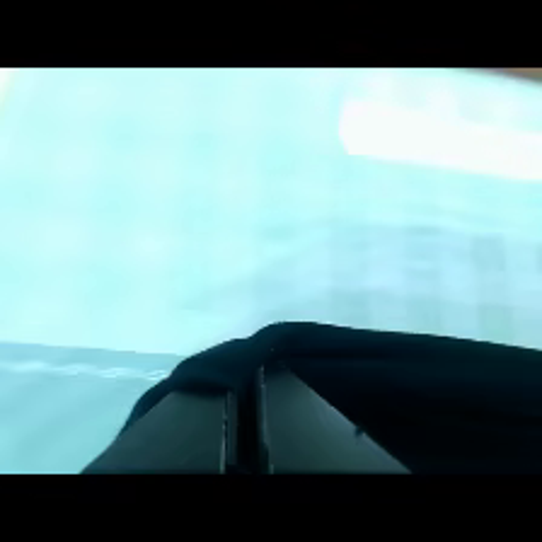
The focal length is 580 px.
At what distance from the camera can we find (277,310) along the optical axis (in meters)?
0.524

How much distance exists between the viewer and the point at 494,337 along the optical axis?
22.36 inches

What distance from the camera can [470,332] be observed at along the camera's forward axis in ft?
1.848

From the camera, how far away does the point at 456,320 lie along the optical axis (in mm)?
564
